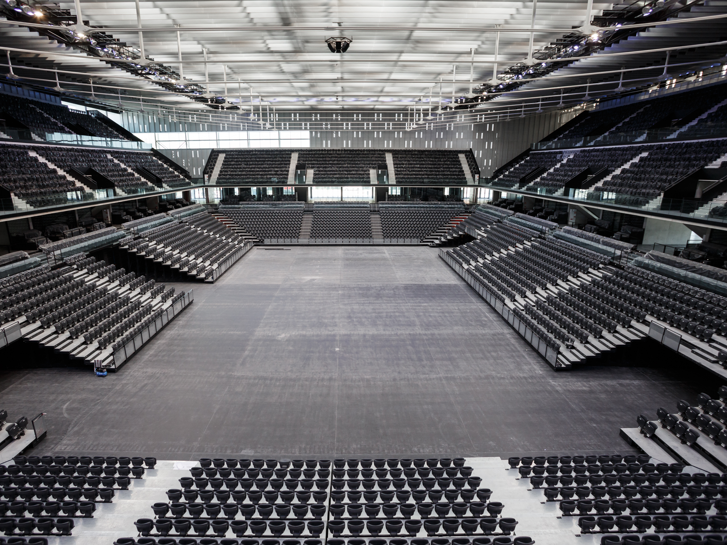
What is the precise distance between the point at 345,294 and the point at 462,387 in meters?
10.0

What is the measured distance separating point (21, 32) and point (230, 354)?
48.3ft

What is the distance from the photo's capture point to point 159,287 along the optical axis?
66.0ft

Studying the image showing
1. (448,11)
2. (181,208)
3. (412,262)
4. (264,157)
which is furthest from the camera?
(264,157)

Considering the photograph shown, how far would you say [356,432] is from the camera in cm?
1091

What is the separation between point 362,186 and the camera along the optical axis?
4021 cm

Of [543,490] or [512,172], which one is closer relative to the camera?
[543,490]

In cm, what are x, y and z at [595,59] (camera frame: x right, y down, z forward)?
(1082, -997, 1928)

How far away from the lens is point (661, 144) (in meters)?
25.7

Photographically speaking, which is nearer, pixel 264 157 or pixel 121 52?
pixel 121 52

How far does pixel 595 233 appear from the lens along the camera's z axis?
24.5 m

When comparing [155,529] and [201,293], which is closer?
[155,529]

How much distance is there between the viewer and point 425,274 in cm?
2630

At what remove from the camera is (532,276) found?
71.7 feet

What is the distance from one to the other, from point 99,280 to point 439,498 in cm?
1837

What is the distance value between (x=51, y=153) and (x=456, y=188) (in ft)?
111

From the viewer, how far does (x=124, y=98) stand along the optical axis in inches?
1154

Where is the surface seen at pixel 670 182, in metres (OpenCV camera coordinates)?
(15.54, -4.54, 21.02)

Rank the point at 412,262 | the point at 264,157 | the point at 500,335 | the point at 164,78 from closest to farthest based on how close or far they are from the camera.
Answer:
the point at 500,335, the point at 164,78, the point at 412,262, the point at 264,157

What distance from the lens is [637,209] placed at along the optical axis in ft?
65.5

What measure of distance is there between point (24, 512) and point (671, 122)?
37.2m

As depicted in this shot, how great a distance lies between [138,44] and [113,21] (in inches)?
83.8

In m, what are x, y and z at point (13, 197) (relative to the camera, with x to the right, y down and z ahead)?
(-16.13, -3.45, 17.93)
